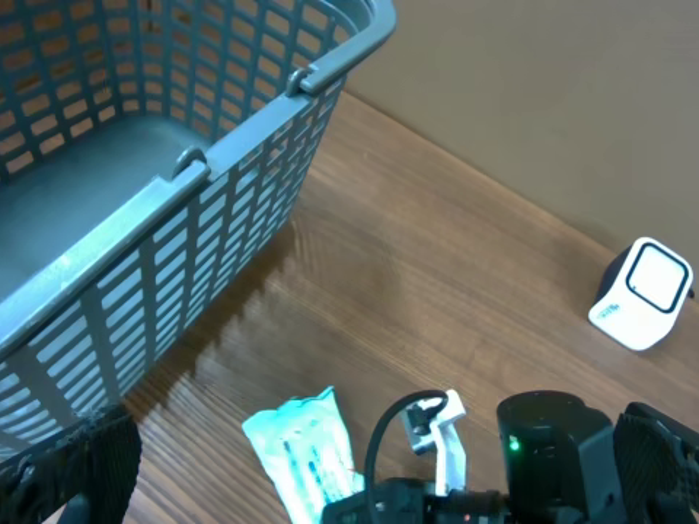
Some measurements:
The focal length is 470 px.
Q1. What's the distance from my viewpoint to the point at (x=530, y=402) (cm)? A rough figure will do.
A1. approx. 30 centimetres

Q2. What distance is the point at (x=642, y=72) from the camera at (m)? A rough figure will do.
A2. approx. 0.54 metres

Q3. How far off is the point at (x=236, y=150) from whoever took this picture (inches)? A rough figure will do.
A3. approx. 10 inches

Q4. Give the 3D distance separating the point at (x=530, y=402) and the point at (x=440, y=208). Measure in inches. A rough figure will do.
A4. approx. 16 inches

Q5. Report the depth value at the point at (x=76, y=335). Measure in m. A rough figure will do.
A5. approx. 0.24 metres

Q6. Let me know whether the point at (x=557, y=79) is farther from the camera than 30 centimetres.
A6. yes

